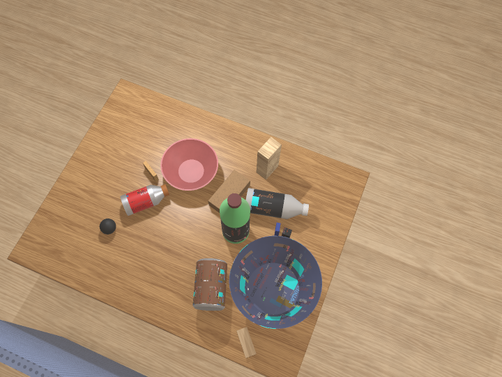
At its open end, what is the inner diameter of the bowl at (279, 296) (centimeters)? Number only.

20.6

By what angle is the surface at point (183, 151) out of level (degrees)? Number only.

48

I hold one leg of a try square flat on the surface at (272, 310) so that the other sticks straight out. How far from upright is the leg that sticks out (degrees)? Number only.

1

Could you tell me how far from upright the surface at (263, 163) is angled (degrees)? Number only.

0

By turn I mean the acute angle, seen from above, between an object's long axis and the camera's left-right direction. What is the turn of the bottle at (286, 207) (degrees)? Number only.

10

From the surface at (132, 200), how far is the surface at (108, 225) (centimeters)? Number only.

8.3

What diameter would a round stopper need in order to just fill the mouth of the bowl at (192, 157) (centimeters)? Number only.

14.1

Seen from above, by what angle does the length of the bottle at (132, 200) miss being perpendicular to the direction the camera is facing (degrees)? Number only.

23

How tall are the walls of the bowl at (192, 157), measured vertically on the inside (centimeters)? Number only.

4.4

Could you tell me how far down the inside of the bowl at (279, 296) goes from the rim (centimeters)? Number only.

9.1

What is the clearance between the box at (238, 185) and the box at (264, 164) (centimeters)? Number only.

4.0

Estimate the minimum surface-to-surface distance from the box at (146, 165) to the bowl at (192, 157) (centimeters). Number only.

2.1

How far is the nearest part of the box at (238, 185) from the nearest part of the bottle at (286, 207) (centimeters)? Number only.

1.0

